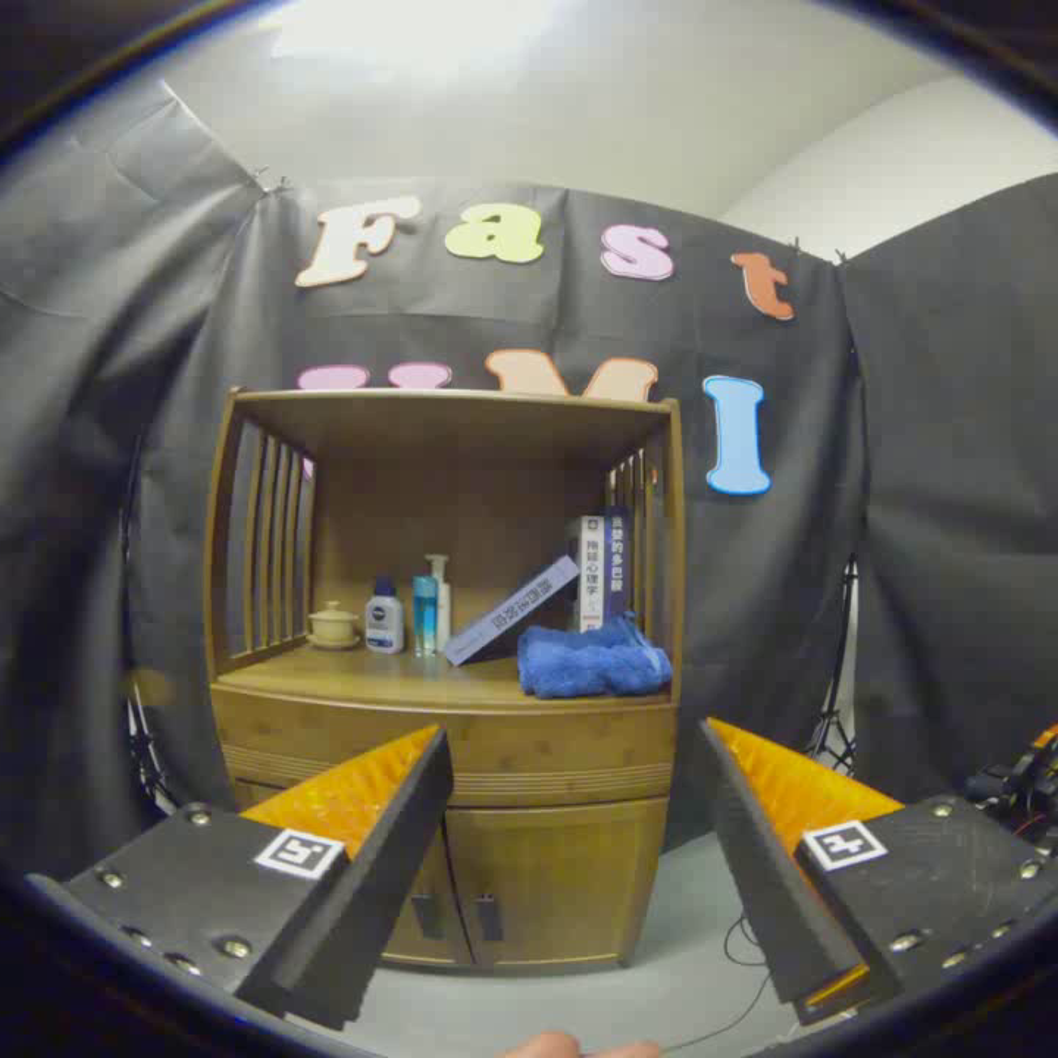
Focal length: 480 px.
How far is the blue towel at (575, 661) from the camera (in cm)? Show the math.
True span ≈ 16.1 cm
Edge pixels: (519, 669), (661, 651)
Span in pixels = √((661 - 519)² + (669 - 651)²) = 143 px
Depth = focal length × true span / span in pixels = 480 × 16.1 / 143 = 54.0 cm
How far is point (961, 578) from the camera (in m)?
0.798
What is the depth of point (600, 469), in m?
0.886
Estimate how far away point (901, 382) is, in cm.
96.5
